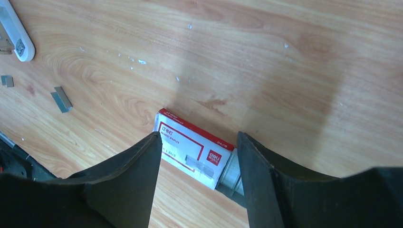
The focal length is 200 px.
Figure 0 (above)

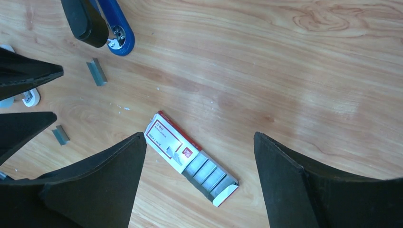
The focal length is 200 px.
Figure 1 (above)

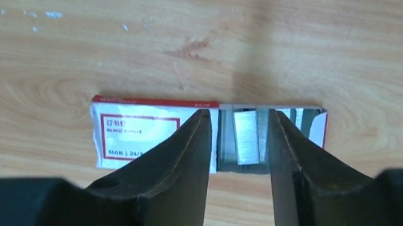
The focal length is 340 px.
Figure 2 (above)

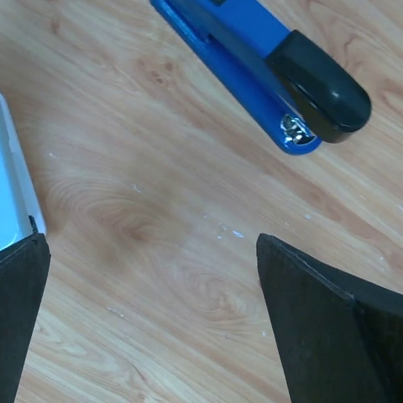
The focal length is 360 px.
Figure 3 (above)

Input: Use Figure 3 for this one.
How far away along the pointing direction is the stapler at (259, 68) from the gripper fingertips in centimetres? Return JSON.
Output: {"answer_cm": 10.9}
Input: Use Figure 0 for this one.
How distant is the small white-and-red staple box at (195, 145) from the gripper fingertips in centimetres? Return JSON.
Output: {"answer_cm": 1.3}
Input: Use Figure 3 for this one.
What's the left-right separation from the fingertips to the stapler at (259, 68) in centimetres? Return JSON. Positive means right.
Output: {"right_cm": 6.1}
